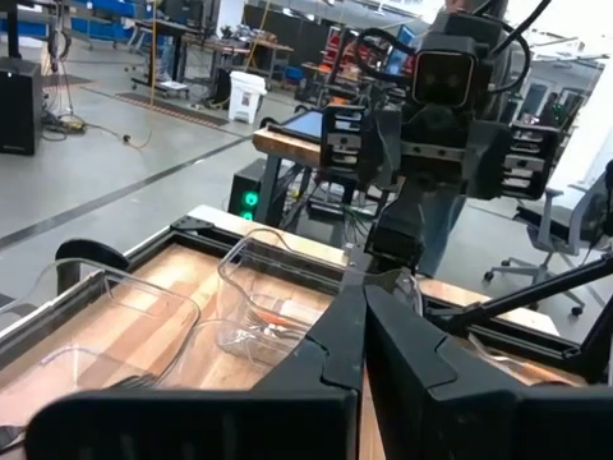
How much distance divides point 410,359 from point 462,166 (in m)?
0.285

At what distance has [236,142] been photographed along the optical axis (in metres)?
4.813

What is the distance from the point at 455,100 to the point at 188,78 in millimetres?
5780

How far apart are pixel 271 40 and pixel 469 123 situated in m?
5.301

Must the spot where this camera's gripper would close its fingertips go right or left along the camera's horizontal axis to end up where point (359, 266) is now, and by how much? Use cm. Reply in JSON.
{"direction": "right", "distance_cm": 7.3}

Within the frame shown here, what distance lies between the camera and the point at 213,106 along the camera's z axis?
5582 mm

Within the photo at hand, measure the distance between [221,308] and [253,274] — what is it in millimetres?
153

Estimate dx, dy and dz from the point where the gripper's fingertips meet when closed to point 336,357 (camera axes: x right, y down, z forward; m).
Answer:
(-0.011, 0.001, -0.042)

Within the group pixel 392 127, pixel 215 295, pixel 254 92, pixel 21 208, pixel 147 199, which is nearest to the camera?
pixel 392 127

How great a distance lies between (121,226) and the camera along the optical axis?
2.526 m

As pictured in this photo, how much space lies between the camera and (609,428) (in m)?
0.034

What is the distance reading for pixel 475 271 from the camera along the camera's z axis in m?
3.015

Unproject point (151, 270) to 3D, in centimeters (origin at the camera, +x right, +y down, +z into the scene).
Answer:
(-23.8, 6.2, 64.8)

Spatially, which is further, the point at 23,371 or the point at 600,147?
the point at 600,147

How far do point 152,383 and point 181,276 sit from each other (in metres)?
0.222

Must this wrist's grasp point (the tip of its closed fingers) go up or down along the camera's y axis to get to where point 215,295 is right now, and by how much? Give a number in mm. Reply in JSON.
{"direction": "down", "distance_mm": 78}

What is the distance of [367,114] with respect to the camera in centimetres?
32.4

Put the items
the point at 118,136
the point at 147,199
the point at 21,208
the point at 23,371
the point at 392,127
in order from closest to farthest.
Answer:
the point at 392,127 → the point at 23,371 → the point at 21,208 → the point at 147,199 → the point at 118,136

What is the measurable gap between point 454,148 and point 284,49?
5.129 metres

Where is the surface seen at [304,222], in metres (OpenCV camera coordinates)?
(-0.010, -0.047, 2.821)

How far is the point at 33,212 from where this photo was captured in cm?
245.3

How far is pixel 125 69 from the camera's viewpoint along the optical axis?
19.247ft

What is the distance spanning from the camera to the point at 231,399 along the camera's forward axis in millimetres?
35

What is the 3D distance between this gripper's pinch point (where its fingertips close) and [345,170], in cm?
25.4

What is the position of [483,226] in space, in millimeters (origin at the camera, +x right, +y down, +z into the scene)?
(1727, -31, 3948)

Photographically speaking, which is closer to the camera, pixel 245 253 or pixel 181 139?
pixel 245 253

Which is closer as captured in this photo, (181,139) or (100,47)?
(181,139)
